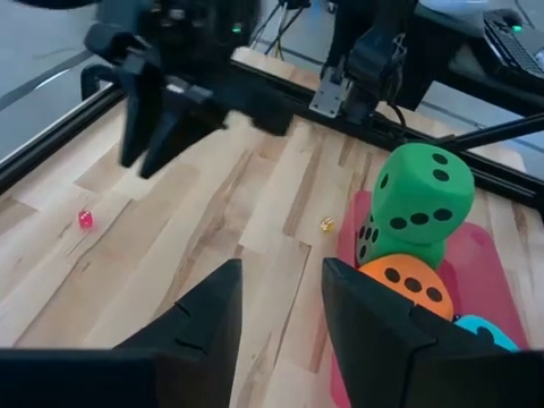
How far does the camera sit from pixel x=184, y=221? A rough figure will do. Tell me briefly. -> The z-distance from the camera to pixel x=184, y=221 is 452 mm.
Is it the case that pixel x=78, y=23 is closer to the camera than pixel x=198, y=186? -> No.
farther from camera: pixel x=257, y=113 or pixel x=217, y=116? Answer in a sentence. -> Given pixel x=257, y=113 and pixel x=217, y=116, the farther one from the lens is pixel x=217, y=116.
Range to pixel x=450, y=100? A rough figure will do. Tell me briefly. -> Pixel x=450, y=100 is at a depth of 2625 mm.
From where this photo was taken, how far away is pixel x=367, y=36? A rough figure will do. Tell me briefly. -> Looking through the camera, pixel x=367, y=36 is about 556 mm away.
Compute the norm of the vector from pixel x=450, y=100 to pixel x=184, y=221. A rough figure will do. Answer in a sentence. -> Pixel x=184, y=221 lies at a distance from pixel x=450, y=100 of about 2664 mm.
